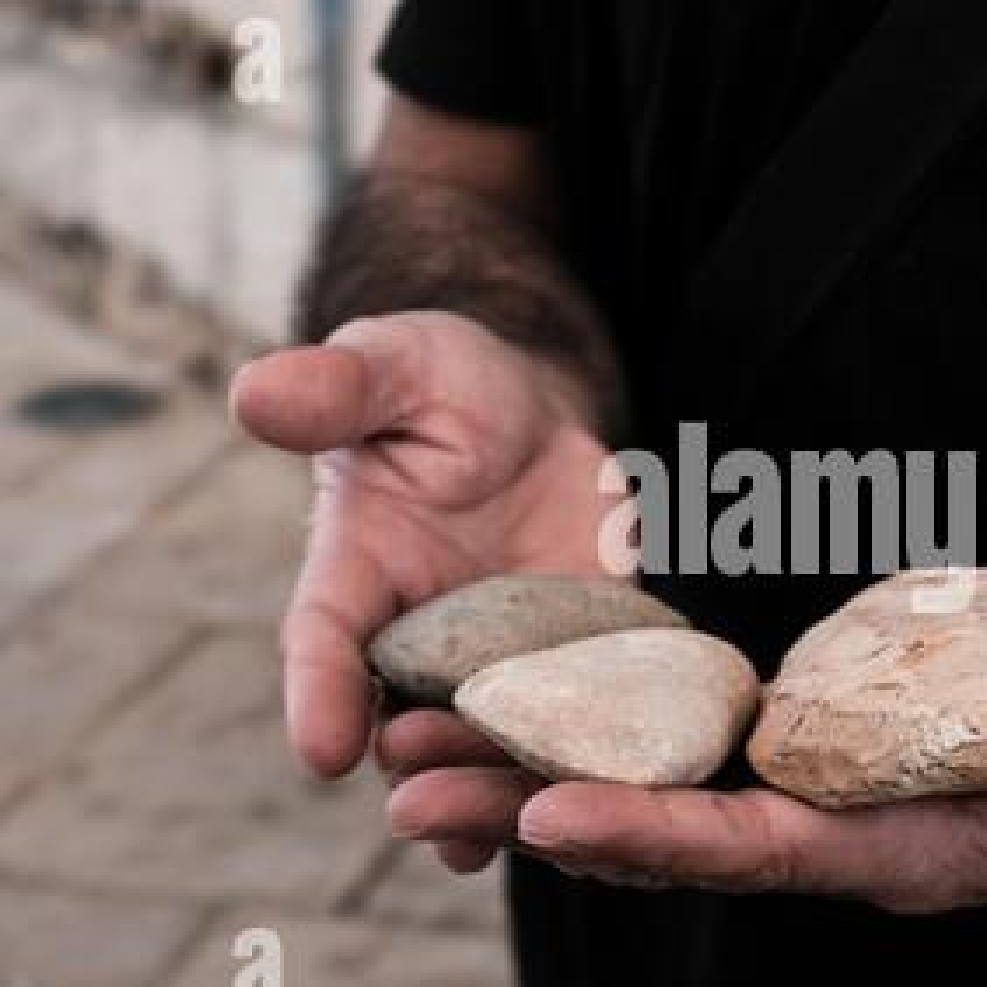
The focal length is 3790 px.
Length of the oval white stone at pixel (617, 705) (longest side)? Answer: around 6.8cm
